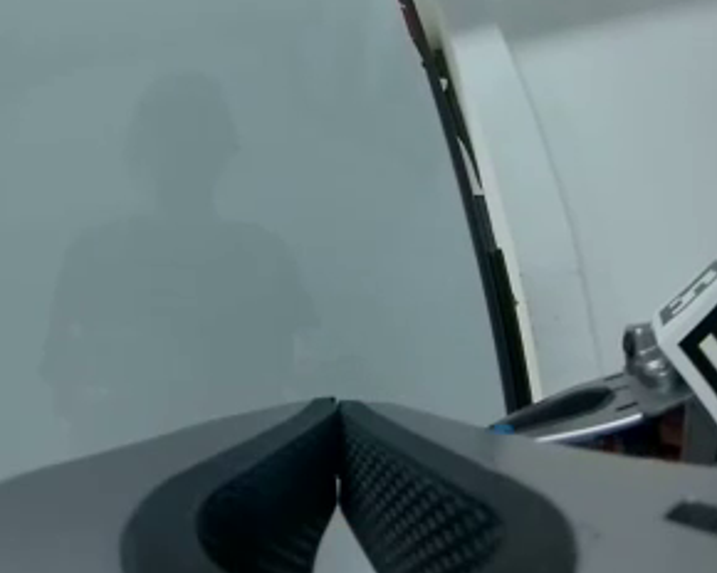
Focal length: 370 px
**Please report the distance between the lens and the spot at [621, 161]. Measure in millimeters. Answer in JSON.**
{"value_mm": 627}

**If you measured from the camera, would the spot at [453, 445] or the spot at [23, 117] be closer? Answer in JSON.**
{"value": "spot at [453, 445]"}

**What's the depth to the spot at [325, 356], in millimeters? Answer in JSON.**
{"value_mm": 269}

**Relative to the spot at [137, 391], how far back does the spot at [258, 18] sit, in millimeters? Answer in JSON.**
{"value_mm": 81}

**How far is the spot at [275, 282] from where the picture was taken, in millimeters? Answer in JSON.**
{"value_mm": 253}

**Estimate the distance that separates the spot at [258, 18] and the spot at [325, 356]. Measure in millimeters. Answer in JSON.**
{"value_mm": 297}

